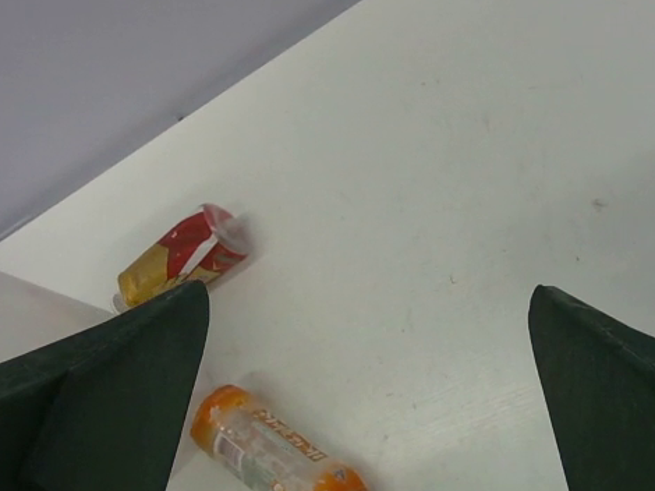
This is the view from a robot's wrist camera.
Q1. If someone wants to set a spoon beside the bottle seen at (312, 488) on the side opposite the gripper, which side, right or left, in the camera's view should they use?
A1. left

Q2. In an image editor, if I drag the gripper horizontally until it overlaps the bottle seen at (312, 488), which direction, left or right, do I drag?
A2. left

